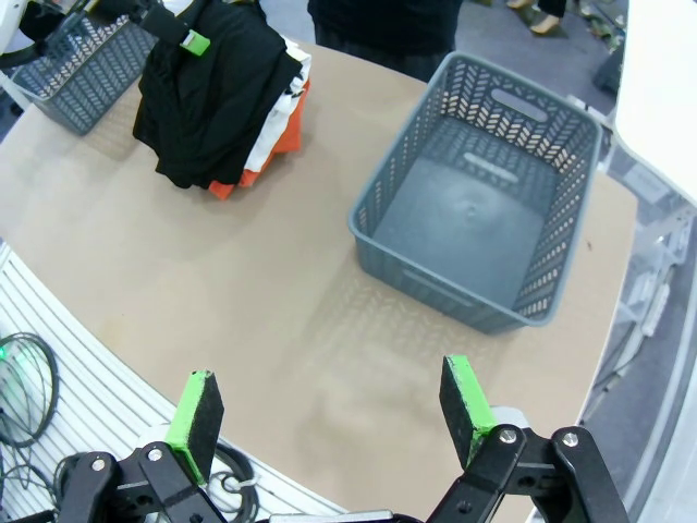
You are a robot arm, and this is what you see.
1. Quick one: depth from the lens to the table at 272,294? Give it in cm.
about 48.8 cm
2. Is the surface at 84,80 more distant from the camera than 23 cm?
yep
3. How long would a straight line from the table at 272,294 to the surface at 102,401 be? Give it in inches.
about 16.1 in
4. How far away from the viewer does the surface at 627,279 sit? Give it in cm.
about 133.9 cm
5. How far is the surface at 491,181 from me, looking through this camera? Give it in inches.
about 20.7 in
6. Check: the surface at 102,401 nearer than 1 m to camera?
yep
